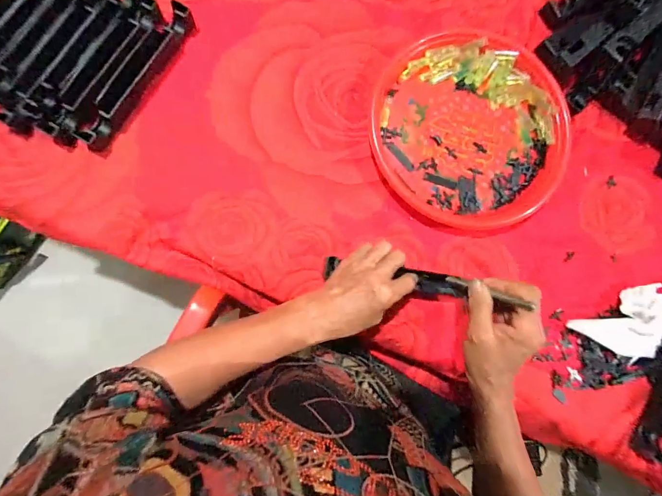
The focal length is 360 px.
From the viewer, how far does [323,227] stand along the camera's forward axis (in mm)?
432

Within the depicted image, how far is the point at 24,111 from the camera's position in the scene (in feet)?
1.239

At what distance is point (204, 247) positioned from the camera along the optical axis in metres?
0.416

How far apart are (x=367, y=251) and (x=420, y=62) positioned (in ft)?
0.882

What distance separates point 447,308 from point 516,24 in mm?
404

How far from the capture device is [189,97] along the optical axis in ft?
1.363

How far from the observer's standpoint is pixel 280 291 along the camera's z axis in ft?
1.406

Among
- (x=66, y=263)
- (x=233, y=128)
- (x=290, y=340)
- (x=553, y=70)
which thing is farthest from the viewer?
(x=66, y=263)

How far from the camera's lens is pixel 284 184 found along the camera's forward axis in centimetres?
42.8

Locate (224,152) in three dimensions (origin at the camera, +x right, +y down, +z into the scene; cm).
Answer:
(-12.8, -11.6, 42.3)

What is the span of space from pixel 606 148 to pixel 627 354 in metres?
0.265

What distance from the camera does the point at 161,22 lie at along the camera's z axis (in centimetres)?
40.7

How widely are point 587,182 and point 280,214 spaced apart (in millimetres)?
407

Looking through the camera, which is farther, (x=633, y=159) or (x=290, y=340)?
(x=633, y=159)

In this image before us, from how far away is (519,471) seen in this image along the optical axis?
35.8 centimetres

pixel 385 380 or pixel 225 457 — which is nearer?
pixel 225 457

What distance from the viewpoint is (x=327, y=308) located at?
36.0 cm

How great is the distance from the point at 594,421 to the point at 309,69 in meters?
0.563

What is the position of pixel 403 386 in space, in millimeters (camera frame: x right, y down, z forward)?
(92, 177, 467)

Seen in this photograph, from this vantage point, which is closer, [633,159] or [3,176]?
[3,176]

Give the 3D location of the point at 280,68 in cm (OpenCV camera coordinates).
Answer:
(-6.3, -22.6, 43.7)

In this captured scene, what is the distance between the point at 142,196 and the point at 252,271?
0.493 ft

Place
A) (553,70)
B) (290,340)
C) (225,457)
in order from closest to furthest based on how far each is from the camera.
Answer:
(225,457)
(290,340)
(553,70)
